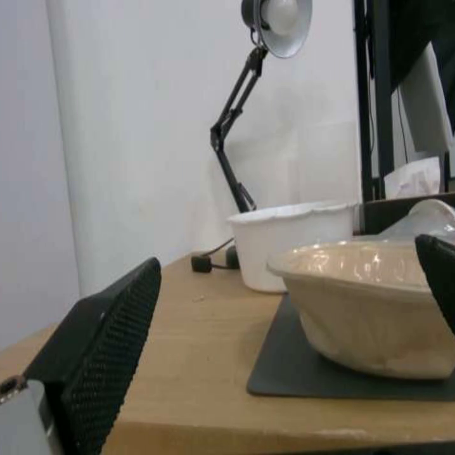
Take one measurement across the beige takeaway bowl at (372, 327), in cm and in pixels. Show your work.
Real size ≈ 13.9 cm
Opposite edges: (335, 243), (395, 377)
Size in the image = √((395 − 335)² + (377 − 243)²) = 147 px
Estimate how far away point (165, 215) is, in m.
0.928
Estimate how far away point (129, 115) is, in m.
0.920
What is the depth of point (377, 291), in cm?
20.2
